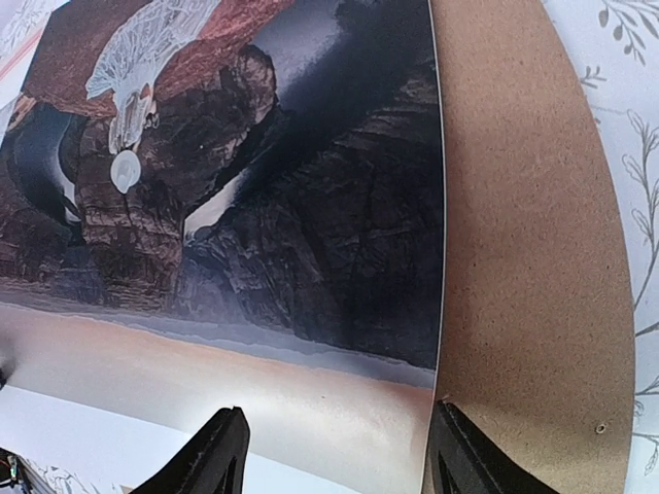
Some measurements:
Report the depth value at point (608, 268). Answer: Roughly 0.086 metres
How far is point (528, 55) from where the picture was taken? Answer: Roughly 0.091 metres
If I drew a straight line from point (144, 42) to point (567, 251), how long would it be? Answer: Roughly 0.221 metres
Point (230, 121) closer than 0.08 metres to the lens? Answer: Nope
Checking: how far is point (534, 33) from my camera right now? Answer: Roughly 0.090 metres
